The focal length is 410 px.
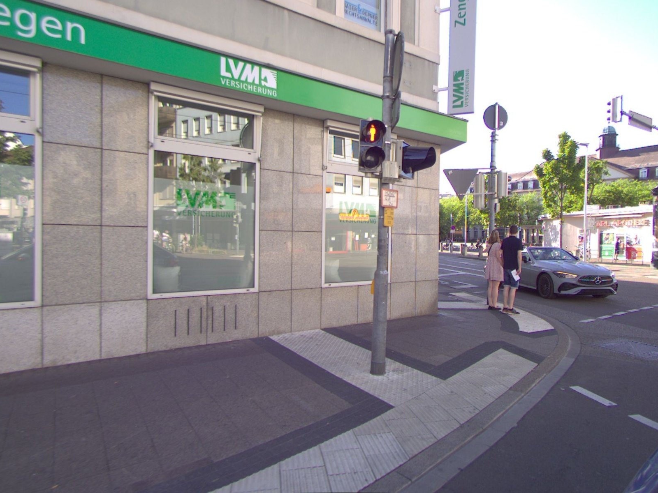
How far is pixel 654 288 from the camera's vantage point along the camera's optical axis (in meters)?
12.4

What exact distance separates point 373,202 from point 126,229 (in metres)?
3.95

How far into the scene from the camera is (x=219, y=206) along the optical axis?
568cm

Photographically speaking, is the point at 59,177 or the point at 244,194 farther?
the point at 244,194

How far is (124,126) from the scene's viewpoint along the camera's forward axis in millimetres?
5001

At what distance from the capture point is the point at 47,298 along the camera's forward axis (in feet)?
15.2

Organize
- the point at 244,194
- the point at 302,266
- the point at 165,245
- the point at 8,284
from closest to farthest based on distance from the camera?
the point at 8,284
the point at 165,245
the point at 244,194
the point at 302,266

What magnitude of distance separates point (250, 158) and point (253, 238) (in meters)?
1.11

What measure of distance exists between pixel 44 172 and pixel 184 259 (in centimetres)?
176

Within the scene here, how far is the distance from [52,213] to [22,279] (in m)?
0.74

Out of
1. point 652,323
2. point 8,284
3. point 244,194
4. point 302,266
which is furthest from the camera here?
point 652,323

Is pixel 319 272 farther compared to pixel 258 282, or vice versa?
pixel 319 272

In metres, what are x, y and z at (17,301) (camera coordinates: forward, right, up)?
(4.50, -3.31, -0.56)

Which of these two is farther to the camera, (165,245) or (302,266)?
(302,266)

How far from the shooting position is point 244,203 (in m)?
5.86

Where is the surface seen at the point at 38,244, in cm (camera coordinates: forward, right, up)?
(461, -318, 2)

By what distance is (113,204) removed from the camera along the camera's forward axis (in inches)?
195

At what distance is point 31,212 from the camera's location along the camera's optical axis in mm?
4557

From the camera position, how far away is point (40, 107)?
4.56m

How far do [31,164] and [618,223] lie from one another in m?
38.8

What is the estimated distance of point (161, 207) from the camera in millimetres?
5317

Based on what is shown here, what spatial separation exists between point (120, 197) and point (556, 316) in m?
7.96

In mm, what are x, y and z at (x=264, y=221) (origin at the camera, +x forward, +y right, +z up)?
(5988, -938, 348)
